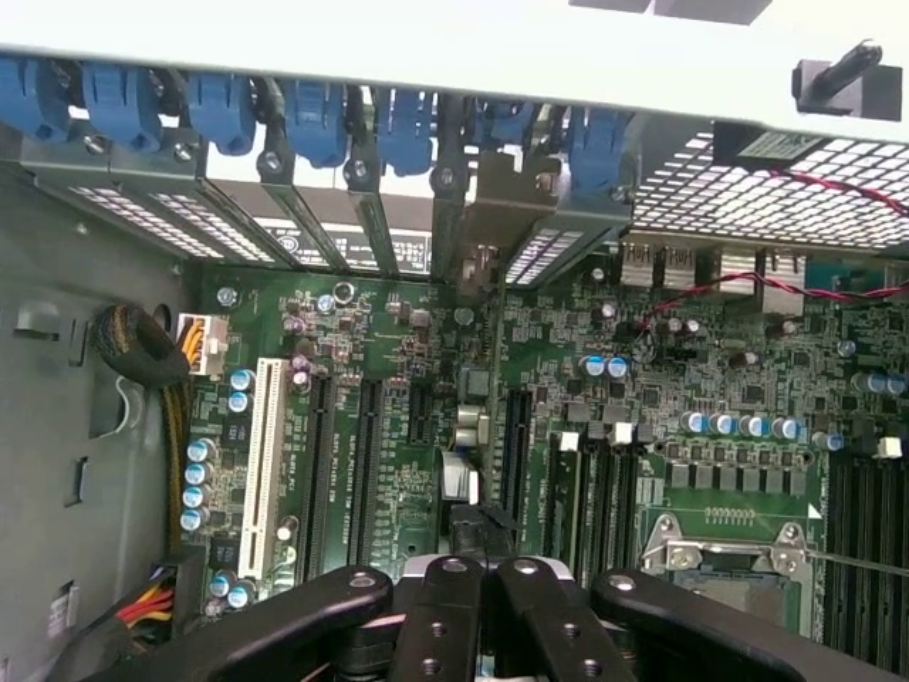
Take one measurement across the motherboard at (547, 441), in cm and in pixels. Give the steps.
Real span ≈ 28.9 cm
Endpoints: (192, 428), (894, 455)
Span in pixels = √((894 − 192)² + (455 − 428)²) = 703 px
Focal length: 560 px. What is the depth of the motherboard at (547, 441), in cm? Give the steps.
Depth = focal length × real span / span in pixels = 560 × 28.9 / 703 = 23.0 cm
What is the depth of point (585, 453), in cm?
23.4
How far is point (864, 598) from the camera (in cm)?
23.9
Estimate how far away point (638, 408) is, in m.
0.24
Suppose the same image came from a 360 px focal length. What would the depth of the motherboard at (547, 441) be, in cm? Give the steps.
Depth = focal length × real span / span in pixels = 360 × 28.9 / 703 = 14.8 cm
